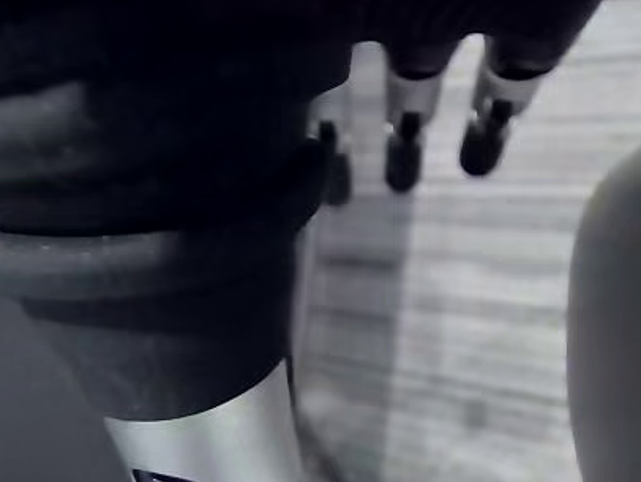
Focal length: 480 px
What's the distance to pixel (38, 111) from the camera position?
47mm
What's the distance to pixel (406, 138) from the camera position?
164mm
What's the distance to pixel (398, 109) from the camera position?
154mm
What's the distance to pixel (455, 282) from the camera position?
601mm
